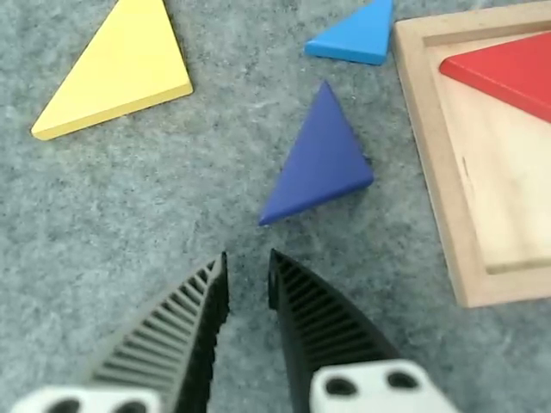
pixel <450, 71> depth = 6 inches.
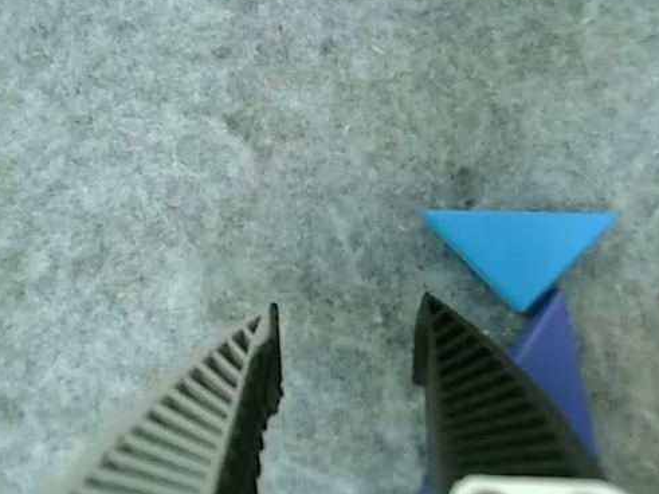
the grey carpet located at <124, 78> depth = 7 inches.
